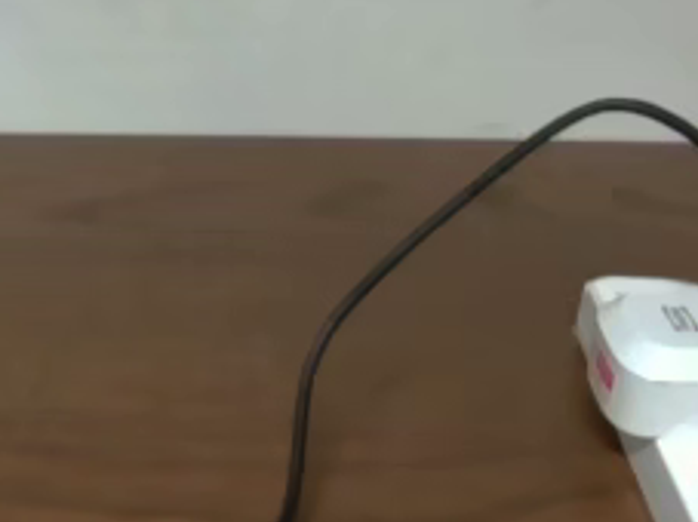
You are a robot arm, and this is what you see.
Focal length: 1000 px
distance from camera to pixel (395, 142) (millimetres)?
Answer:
625 mm
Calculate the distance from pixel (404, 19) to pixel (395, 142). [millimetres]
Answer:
75 mm
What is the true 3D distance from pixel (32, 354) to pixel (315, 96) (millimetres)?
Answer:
270 mm
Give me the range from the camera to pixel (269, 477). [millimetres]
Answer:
356 mm
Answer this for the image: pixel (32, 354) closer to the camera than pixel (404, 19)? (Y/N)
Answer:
Y
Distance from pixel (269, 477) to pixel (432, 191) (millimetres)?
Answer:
251 mm
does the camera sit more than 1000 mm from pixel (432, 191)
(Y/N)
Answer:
N
